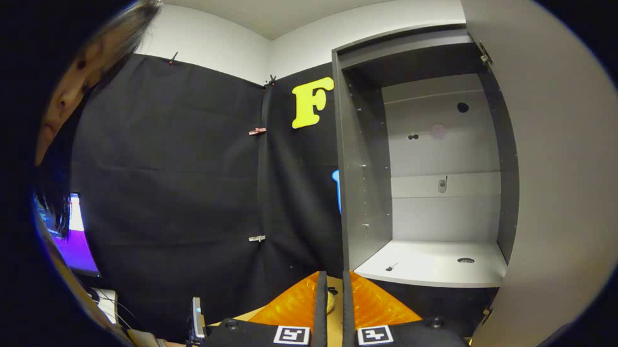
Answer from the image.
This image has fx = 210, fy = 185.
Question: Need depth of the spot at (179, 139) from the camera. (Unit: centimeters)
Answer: 82.1

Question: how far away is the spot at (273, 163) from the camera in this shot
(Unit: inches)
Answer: 43.1

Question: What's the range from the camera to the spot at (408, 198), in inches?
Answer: 22.5

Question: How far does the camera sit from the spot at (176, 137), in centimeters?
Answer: 81.0

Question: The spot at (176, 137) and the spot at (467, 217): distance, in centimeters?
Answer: 119.6

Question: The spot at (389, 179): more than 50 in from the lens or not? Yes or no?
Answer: No

